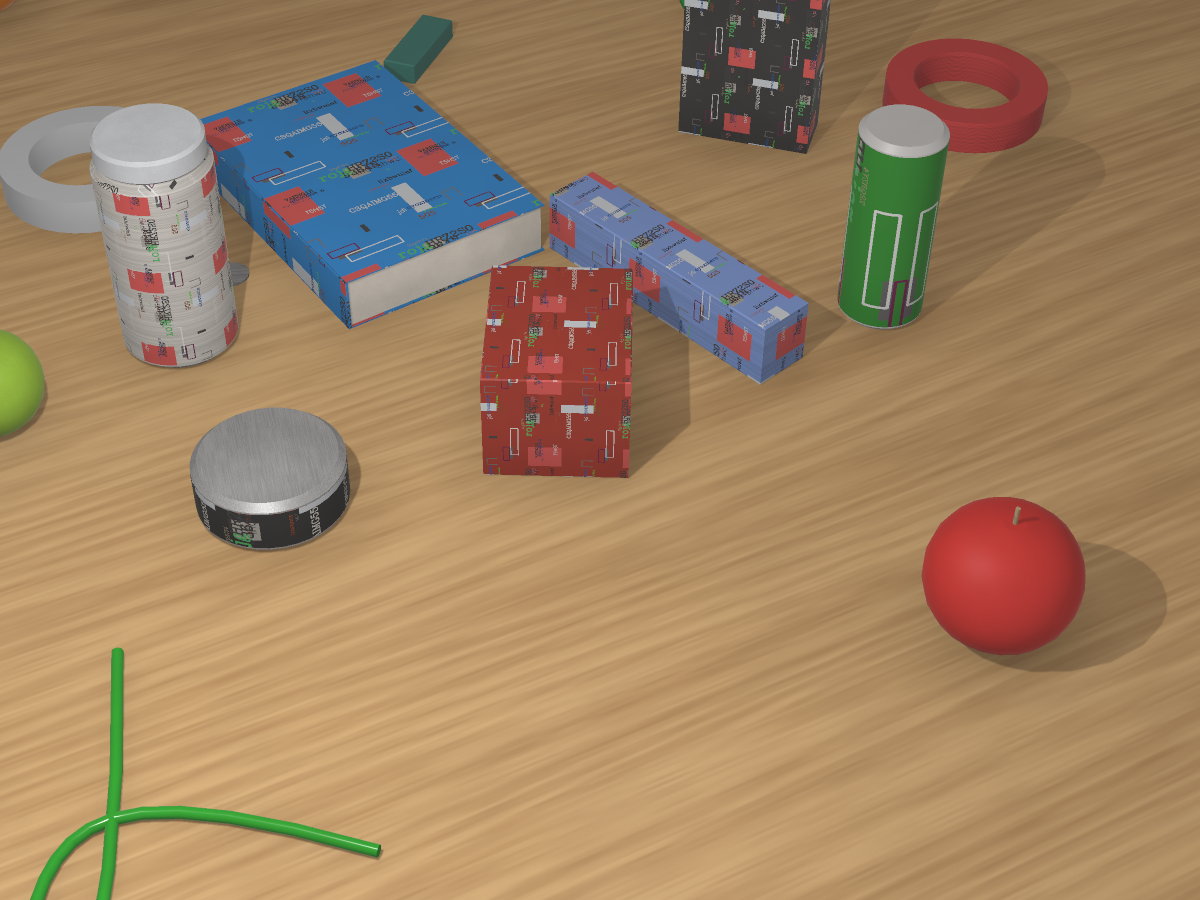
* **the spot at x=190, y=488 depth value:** 1060 millimetres.
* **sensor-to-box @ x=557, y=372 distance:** 1029 millimetres.
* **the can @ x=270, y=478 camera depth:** 1016 millimetres.
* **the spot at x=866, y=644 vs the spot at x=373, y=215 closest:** The spot at x=866, y=644.
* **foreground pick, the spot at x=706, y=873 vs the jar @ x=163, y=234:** The spot at x=706, y=873.
